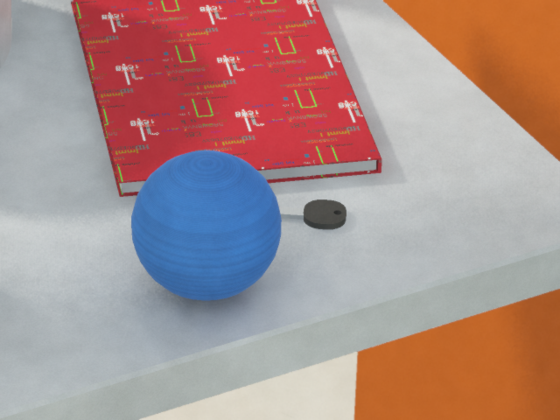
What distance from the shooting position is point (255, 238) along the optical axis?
1.159m

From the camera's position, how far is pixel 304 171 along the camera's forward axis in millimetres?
1285

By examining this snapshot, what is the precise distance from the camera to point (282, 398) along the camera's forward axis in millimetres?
2560

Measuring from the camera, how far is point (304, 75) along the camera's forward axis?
1353 mm

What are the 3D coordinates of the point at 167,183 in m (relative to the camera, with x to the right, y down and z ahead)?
(-0.053, -0.013, 1.161)

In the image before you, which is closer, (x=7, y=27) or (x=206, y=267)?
(x=206, y=267)

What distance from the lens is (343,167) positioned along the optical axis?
1.288m

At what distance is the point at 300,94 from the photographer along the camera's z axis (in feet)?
4.387

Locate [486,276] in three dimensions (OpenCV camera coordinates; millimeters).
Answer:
(104, 33, 1228)

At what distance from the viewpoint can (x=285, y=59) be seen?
136.6cm

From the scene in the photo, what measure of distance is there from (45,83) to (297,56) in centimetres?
14.1

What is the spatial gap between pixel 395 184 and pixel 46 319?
213 millimetres

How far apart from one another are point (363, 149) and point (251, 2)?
6.49 inches

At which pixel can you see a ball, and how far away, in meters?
(206, 225), 1.149 meters

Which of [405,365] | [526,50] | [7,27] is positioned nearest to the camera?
[7,27]

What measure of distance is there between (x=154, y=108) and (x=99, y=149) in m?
0.040

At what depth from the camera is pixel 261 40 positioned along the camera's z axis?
1.383m

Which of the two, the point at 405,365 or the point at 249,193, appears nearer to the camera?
the point at 249,193
